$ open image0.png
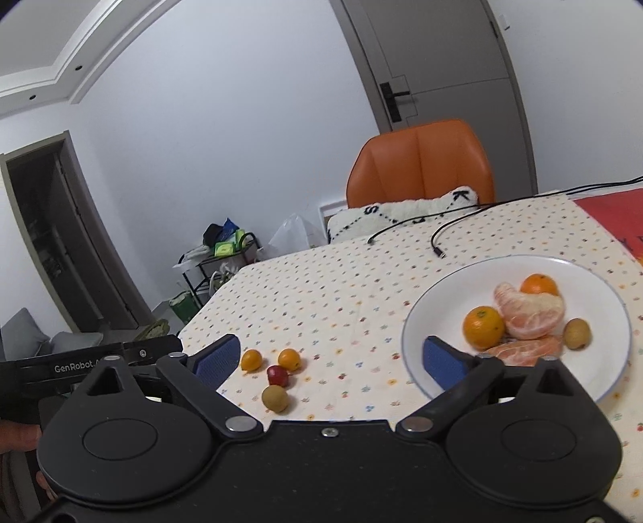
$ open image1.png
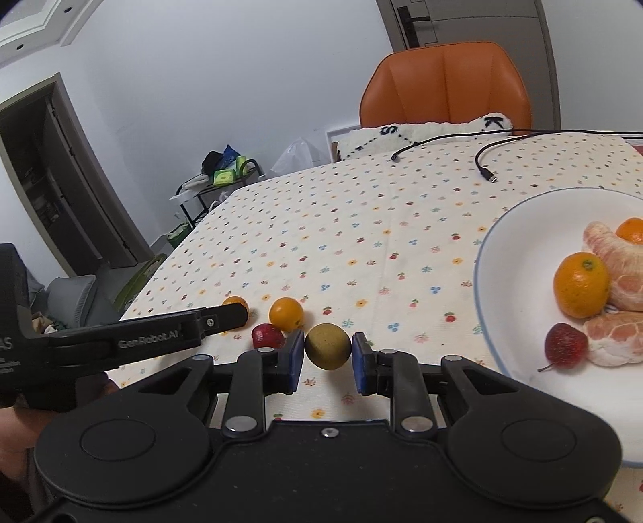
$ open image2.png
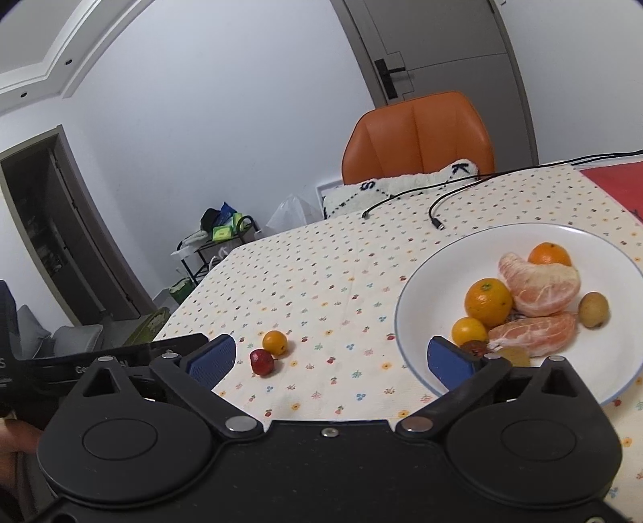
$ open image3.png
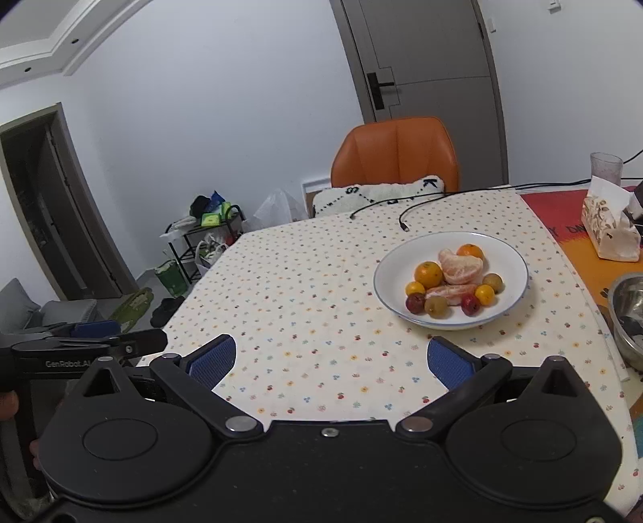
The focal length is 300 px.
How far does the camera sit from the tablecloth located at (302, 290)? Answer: 49 cm
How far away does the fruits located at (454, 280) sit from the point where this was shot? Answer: 37 cm
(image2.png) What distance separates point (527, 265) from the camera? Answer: 21 cm
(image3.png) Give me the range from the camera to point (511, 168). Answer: 157 cm
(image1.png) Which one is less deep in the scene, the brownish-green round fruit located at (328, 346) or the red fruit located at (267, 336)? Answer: the brownish-green round fruit
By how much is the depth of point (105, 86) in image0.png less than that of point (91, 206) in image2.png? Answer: 36 cm
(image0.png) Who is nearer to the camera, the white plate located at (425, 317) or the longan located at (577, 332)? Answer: the longan
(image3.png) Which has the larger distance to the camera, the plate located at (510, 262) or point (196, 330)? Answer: point (196, 330)
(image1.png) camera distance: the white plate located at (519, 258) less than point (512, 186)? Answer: yes
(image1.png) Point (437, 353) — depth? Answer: 17 cm
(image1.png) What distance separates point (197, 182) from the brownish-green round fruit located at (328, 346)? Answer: 198 cm
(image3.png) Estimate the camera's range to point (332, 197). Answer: 105 cm
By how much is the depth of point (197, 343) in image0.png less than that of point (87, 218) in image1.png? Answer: 183 cm
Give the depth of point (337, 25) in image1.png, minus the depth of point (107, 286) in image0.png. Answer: -117 cm
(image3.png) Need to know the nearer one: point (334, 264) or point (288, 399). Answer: point (288, 399)
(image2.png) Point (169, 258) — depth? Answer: 238 cm
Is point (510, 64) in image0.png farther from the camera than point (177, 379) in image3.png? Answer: yes
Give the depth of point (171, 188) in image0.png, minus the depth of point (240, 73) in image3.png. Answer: 42 cm
